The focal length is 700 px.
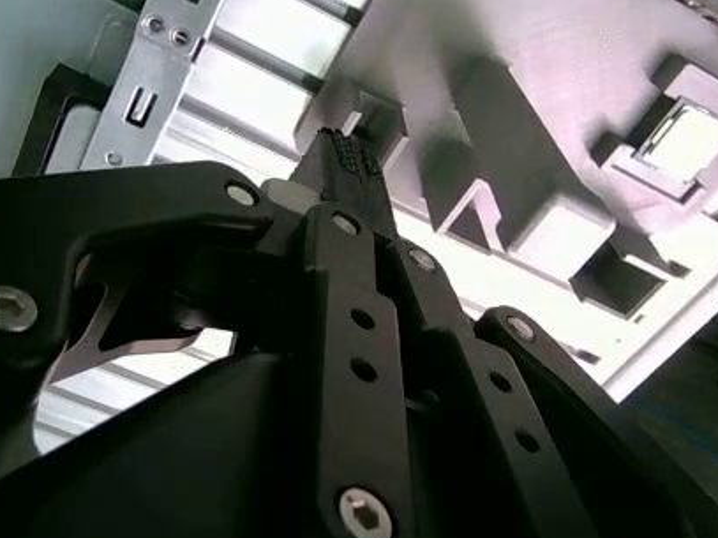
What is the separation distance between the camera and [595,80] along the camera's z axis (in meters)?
0.357

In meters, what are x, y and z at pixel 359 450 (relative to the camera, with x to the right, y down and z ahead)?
(0.000, 0.019, 0.073)

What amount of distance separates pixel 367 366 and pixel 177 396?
0.93 inches

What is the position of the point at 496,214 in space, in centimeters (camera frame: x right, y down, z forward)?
(7.6, -3.1, 40.1)

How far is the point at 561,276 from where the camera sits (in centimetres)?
25.1

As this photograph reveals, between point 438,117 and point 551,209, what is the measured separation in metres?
0.145

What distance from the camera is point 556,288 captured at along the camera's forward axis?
0.445 metres

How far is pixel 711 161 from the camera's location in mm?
384

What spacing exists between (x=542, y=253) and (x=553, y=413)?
5.47 inches

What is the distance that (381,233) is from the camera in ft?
0.435

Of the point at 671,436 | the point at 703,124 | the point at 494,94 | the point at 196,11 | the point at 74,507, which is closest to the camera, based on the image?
the point at 74,507

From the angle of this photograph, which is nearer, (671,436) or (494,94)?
(494,94)

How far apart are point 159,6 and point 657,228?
335mm

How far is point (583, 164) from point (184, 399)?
1.131ft

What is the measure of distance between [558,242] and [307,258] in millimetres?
152

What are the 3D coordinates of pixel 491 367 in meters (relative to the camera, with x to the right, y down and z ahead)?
(0.018, 0.014, 0.101)

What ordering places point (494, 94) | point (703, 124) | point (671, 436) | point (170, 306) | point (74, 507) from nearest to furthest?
point (74, 507), point (170, 306), point (494, 94), point (703, 124), point (671, 436)

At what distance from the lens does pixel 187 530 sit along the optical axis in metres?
0.064

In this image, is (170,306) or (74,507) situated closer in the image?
(74,507)

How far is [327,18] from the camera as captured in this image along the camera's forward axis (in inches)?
13.19

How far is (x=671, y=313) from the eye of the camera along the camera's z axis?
0.460 metres

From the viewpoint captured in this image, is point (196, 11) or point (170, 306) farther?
point (196, 11)

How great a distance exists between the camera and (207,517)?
66 mm
